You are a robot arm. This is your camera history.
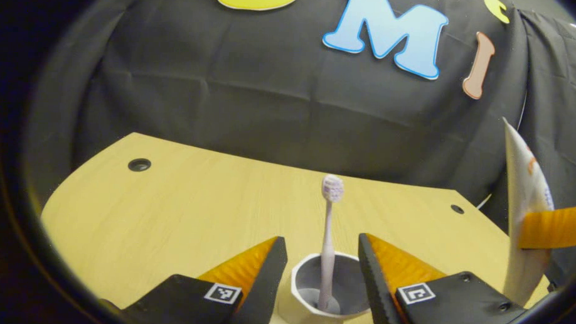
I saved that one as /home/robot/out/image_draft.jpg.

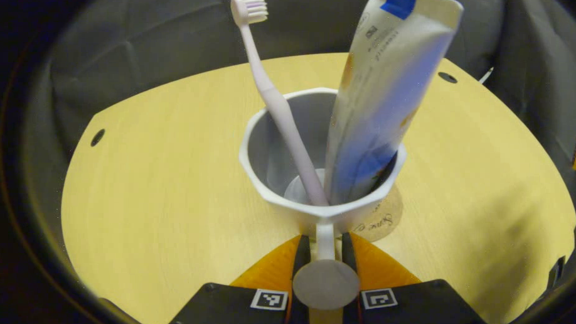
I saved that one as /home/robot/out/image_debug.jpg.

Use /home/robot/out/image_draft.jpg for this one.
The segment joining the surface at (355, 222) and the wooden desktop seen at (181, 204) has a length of 34.1cm.
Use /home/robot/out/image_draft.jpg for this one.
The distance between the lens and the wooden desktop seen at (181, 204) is 32.7cm.
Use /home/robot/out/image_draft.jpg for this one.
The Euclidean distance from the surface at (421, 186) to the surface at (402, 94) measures 42.1cm.
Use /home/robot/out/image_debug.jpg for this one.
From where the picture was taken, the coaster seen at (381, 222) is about 17.4cm away.
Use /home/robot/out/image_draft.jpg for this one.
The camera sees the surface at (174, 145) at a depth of 52.9cm.
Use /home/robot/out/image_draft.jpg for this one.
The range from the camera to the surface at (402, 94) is 51.6cm.
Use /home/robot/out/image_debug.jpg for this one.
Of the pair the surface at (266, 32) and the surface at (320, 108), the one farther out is the surface at (266, 32).
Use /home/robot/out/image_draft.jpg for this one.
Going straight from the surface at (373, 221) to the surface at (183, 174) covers 43.3cm.
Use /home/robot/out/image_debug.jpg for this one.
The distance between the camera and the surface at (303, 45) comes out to 44.8cm.
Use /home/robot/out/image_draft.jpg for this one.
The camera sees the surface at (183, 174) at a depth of 41.2cm.
